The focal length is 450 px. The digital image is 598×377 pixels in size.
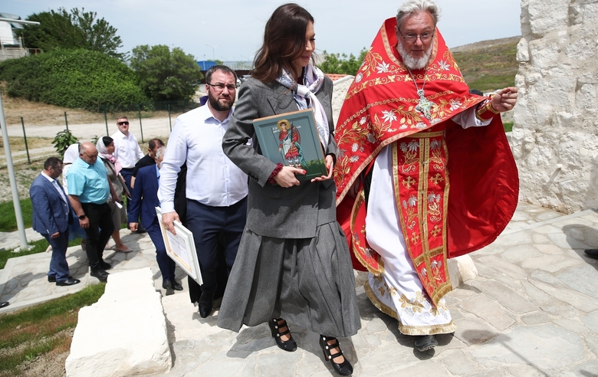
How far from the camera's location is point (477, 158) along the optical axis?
10.2 feet

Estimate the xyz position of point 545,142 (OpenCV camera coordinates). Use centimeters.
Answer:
(314, -58, 575)

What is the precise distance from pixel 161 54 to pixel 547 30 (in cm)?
3043

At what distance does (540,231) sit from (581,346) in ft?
7.91

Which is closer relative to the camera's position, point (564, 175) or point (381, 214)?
point (381, 214)

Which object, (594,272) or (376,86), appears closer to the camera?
(376,86)

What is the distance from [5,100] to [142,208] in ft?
100.0

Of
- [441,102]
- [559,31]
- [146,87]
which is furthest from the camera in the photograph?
[146,87]

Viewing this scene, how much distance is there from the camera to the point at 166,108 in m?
27.8

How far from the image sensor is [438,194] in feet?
9.78

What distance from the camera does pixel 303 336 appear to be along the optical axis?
119 inches

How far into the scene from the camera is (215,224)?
10.9 feet

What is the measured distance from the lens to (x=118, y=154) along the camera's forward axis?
808 centimetres

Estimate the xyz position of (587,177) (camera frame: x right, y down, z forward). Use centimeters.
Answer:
(340, -13, 531)

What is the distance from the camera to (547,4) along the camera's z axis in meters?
5.46

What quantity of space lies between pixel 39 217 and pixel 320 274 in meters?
4.62

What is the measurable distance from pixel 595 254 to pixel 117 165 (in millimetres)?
7115

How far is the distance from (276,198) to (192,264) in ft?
2.72

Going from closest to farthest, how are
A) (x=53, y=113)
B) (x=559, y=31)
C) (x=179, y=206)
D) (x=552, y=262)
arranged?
1. (x=179, y=206)
2. (x=552, y=262)
3. (x=559, y=31)
4. (x=53, y=113)

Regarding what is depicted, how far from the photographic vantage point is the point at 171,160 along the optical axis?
3.27 m

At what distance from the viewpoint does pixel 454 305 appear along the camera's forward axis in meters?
3.32

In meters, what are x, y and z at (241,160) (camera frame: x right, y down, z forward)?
(-0.31, -0.15, 2.40)

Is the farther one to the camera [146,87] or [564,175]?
[146,87]
